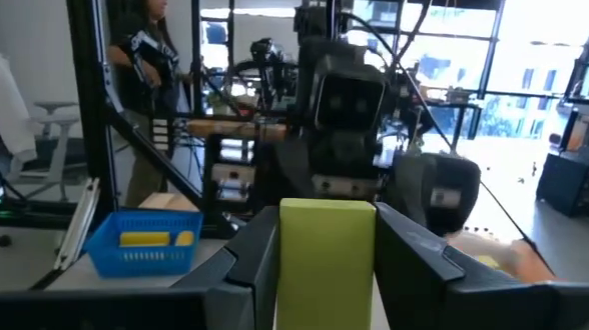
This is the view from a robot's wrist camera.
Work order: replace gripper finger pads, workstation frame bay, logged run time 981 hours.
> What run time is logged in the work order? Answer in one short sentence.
The logged run time is 981 hours.
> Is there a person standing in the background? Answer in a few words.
Yes, at the upper left.
> What is the depth separation between the light green block @ 326,260 and the spot at pixel 312,157, the farther of the two?
About 0.4 feet
> camera to the spot at pixel 500,21 distance pls
About 12.5 feet
> Between the light green block @ 326,260 and the spot at pixel 26,155, what's the distance?
About 6.7 feet
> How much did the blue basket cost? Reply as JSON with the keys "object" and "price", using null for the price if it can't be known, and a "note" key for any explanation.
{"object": "blue basket", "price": null, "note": "The photo can't show what it cost."}
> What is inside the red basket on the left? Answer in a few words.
The basket is blue; it holds yellowish objects.
